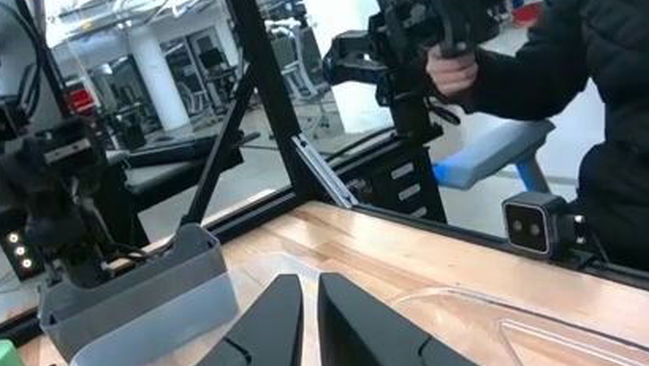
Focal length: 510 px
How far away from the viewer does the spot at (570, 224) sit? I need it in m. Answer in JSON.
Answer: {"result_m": 0.478}
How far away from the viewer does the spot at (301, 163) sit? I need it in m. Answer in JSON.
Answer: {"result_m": 0.845}
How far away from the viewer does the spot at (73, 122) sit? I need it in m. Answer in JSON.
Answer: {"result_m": 0.514}
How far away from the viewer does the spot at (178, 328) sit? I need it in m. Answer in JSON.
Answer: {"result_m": 0.497}
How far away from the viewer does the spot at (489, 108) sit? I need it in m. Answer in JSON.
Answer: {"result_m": 0.812}
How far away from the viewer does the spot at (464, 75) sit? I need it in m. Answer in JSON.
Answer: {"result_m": 0.730}
